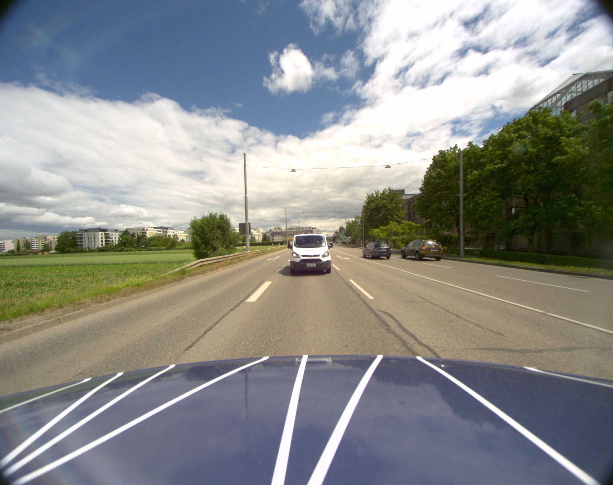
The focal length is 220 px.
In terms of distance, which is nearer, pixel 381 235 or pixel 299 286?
pixel 299 286

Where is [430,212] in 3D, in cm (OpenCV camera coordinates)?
(1452, -356, 2603)

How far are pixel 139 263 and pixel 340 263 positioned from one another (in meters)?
30.8

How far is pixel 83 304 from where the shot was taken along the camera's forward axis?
18.0 feet

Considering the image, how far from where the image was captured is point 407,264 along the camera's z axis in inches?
612

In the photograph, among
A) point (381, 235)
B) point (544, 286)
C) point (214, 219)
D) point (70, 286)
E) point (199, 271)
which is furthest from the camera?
point (381, 235)

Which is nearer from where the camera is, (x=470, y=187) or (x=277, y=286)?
(x=277, y=286)

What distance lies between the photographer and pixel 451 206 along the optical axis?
23269 mm

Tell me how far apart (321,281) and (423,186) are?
2732cm

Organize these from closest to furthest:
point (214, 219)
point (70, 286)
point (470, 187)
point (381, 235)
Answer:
1. point (214, 219)
2. point (70, 286)
3. point (470, 187)
4. point (381, 235)

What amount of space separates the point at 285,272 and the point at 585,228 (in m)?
29.3

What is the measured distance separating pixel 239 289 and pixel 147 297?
108 inches

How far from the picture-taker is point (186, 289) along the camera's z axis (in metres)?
8.12

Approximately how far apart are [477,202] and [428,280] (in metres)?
14.3

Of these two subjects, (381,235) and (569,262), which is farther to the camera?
(381,235)

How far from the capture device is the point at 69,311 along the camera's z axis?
4888 mm

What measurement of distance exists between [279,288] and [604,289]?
1070 cm

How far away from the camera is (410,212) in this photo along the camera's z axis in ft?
202

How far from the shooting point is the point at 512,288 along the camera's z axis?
24.4 ft

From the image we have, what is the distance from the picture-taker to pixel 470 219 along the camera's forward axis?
779 inches

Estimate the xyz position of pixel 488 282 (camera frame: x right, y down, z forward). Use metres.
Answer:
(6.96, 1.55, 8.49)

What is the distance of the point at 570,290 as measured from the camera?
23.5 feet

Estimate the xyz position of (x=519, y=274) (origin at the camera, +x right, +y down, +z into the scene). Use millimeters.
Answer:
(10388, 1541, 10805)
